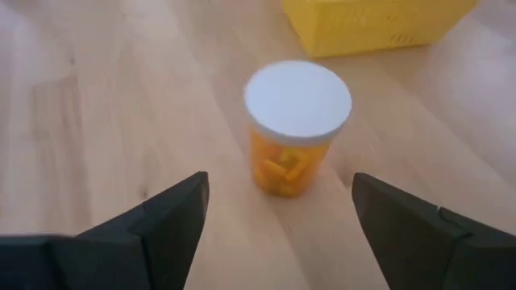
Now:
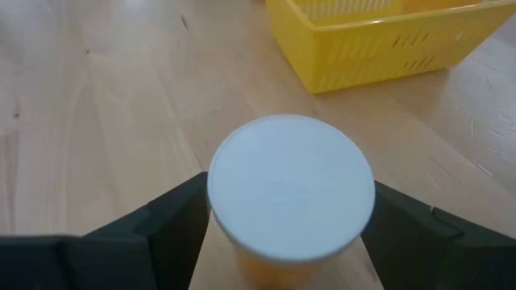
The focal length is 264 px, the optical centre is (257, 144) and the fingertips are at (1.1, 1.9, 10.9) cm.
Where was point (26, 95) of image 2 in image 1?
[77, 47]
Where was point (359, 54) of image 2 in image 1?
[353, 24]
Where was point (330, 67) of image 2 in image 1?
[329, 33]
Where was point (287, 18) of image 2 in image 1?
out of view
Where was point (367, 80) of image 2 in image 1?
[360, 48]
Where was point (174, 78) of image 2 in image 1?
[197, 41]
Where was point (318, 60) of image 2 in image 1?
[318, 27]
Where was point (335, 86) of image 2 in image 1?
[333, 51]
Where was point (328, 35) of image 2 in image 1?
[326, 6]
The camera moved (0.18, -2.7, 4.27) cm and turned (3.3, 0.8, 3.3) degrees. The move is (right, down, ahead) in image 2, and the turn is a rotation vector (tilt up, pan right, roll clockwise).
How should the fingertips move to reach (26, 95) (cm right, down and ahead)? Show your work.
In image 1: (77, 47)
Lens distortion: small
With the camera's turn undone = (77, 47) rotated by (-3.3, -0.8, -3.3) degrees = (70, 74)
Shift in x = 70 - 26 = 44 px
Pixels from centre = 70 - 257 = -187 px
Depth = (focal length × move right - pixels from centre × move ahead) / shift = (264 × 0.18 - (-187) × 4.27) / 44 = (47.52 - (-798.49)) / 44 = 846.01 / 44 = 19.2 cm
Right of the camera ≈ -17.0 cm
Down from the camera ≈ -3.6 cm
From the fingertips = (right, down, depth) - fingertips = (-17.0, -3.6, 19.2) - (1.1, 1.9, 10.9) = (-18.1, -5.5, 8.3) cm
Would closing now pinch that exact spot? no
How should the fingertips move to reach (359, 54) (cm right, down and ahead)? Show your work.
In image 1: (353, 24)
Lens distortion: small
With the camera's turn undone = (353, 24) rotated by (-3.3, -0.8, -3.3) degrees = (340, 37)
Shift in x = 340 - 359 = -19 px
Pixels from centre = 340 - 257 = 83 px
Depth = (focal length × move right - pixels from centre × move ahead) / shift = (264 × 0.18 - 83 × 4.27) / (-19) = (47.52 - 354.41) / (-19) = -306.89 / (-19) = 16.2 cm
Right of the camera = (x - centre x) × depth / focal length = (359 - 257) × 16.2 / 264 = 6.3 cm
Down from the camera = (y - centre y) × depth / focal length = (54 - 144) × 16.2 / 264 = -5.5 cm
From the fingertips = (right, down, depth) - fingertips = (6.3, -5.5, 16.2) - (1.1, 1.9, 10.9) = (5.2, -7.4, 5.3) cm
Would closing now pinch that exact spot? no
